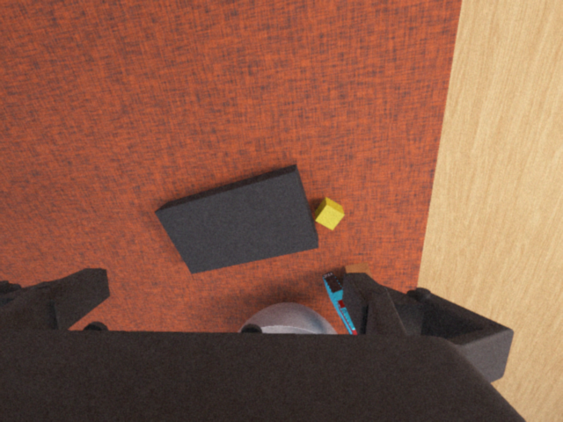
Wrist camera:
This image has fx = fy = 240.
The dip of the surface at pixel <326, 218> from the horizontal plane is 0°.
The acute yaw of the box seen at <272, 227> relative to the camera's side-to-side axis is 18°.
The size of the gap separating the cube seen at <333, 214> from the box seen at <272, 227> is 0.5 cm.
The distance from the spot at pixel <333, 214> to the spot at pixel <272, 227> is 7.6 cm.
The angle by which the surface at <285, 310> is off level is 67°.
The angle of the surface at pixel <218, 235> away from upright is 90°.
